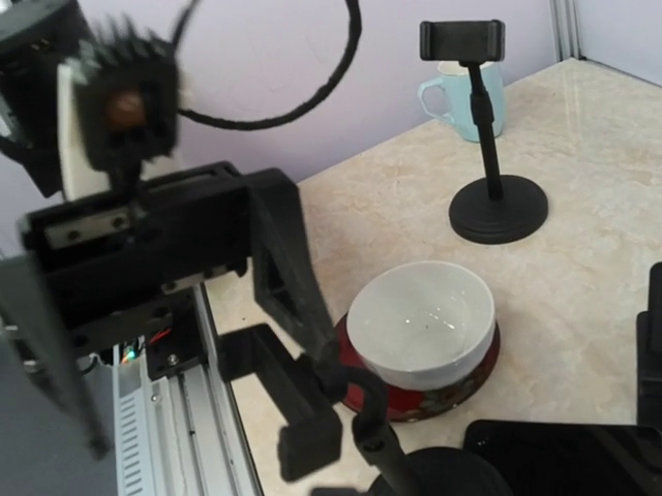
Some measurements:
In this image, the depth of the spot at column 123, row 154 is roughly 0.19 m.
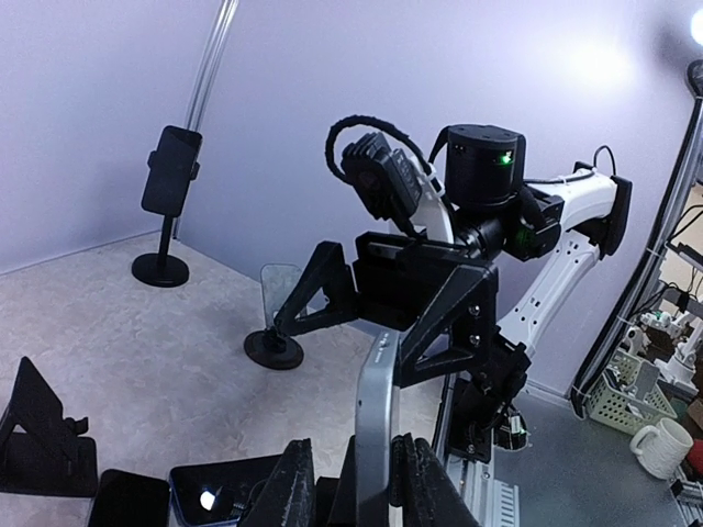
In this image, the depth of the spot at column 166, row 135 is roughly 0.56 m.
